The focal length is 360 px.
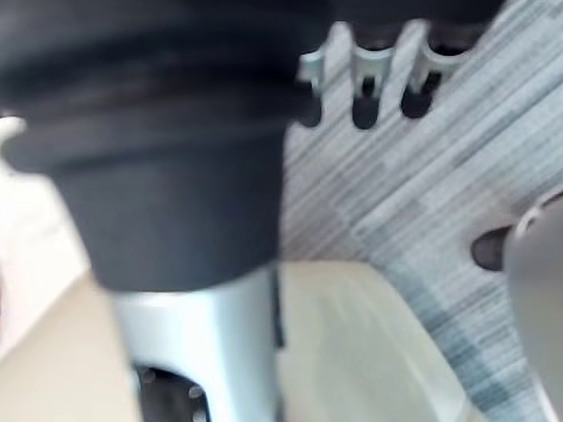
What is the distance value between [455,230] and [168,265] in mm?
563

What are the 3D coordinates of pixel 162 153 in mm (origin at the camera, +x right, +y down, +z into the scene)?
(-16, -8, 50)

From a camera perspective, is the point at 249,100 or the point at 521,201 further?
the point at 521,201

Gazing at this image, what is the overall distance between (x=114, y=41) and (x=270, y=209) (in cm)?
3.4

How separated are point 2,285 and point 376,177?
27.22 inches

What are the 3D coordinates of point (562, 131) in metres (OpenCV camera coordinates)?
(0.398, -0.113, 0.481)

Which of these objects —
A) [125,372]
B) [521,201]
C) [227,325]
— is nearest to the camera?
[227,325]

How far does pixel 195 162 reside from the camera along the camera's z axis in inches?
2.06

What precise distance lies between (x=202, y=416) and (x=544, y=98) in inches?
24.34

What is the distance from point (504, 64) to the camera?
0.528 meters

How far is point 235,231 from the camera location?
62mm

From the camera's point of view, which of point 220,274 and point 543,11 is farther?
point 543,11

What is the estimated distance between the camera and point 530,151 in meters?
0.499

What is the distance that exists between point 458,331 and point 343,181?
1.014 feet

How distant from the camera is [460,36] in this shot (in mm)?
99

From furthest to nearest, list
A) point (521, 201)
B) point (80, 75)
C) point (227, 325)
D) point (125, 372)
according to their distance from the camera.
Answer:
point (521, 201) > point (125, 372) > point (227, 325) > point (80, 75)

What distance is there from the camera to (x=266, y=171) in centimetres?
6.2

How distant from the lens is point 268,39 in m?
0.051

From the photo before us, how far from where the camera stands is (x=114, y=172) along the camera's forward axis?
0.173 ft

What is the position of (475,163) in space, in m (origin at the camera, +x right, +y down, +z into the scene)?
(0.300, -0.074, 0.536)

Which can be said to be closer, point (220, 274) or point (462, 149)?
point (220, 274)

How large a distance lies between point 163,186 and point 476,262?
561mm

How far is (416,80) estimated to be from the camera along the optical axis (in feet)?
0.487
